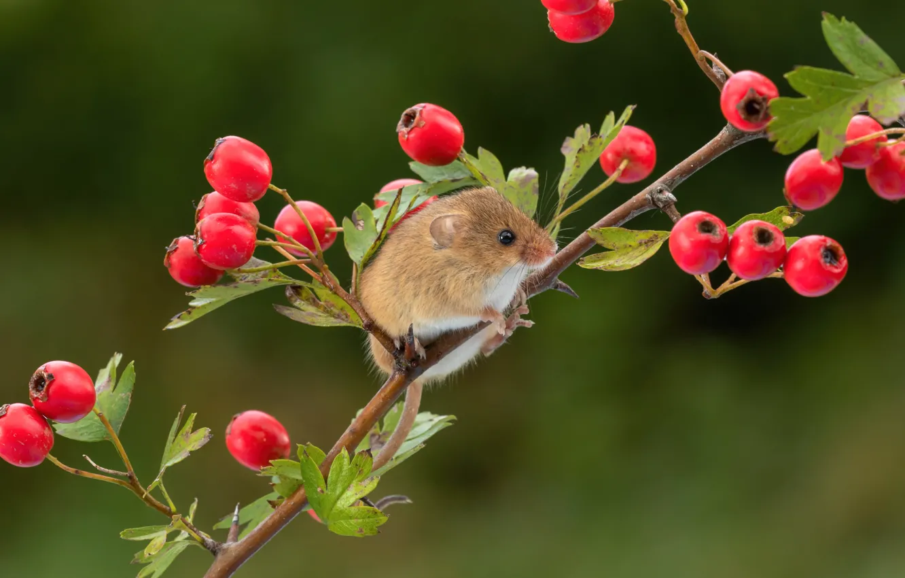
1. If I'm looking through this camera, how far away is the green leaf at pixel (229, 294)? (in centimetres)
Around 20.7 centimetres.
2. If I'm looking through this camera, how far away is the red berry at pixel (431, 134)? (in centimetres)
Around 21.2 centimetres.
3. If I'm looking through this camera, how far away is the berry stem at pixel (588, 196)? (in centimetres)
Around 21.0 centimetres.
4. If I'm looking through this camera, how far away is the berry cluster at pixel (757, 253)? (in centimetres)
Around 18.8 centimetres.
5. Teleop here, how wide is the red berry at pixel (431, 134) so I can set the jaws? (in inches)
Around 0.4 inches.
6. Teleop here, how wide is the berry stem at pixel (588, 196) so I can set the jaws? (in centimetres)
Around 0.1 centimetres.
